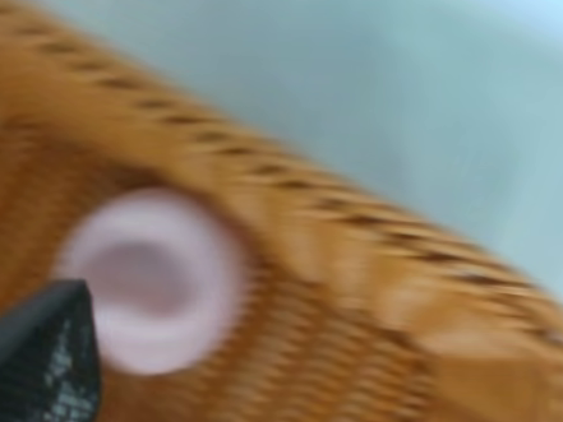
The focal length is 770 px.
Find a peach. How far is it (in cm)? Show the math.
Location: (153, 277)
Edges: (114, 199), (202, 357)
Apparent size = √((202 - 114)² + (357 - 199)²) = 181 px
Real size ≈ 6.9 cm
Distance from the camera = focal length × real size / apparent size = 770 × 6.9 / 181 = 29.4 cm
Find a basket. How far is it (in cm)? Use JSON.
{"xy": [373, 319], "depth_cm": 31.3}
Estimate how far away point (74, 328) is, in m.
0.110
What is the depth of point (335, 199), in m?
0.236
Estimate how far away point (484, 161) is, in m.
0.333
